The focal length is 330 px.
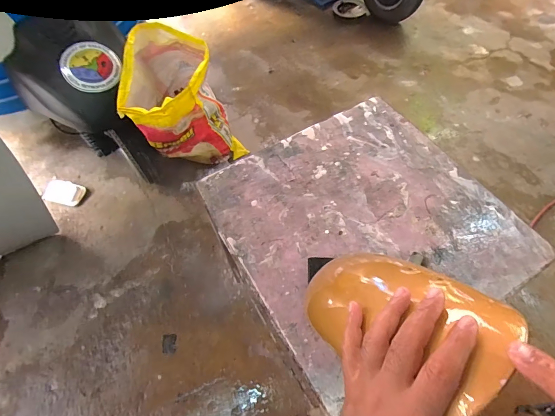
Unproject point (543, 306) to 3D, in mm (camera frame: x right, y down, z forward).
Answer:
(1099, 409, 1364)

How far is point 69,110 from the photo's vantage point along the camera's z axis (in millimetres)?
1219

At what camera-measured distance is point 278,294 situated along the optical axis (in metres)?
0.68

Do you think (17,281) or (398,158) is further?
(17,281)

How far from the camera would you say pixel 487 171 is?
1631 mm

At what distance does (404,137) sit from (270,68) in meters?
1.44

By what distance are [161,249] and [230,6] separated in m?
1.89

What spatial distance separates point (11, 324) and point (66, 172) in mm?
772

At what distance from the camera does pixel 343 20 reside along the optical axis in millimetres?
2276

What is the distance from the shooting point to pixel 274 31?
2279 mm

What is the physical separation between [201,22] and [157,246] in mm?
1712

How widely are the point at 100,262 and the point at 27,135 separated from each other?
0.99m

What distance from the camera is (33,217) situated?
1.41m

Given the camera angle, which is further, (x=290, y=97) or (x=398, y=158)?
(x=290, y=97)

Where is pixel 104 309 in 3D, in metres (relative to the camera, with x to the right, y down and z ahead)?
(-0.712, 0.418, 1.356)

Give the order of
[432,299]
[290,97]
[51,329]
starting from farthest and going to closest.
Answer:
[290,97], [51,329], [432,299]

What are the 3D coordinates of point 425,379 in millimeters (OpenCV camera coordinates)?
(101, 117, 225)

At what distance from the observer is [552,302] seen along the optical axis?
4.455 ft

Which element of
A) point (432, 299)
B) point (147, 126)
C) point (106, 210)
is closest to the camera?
point (432, 299)

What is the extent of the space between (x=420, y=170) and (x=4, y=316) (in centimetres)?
166.0

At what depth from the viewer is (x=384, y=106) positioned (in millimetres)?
946

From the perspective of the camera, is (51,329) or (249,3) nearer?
(51,329)

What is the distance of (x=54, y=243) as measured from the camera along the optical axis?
140.4 centimetres
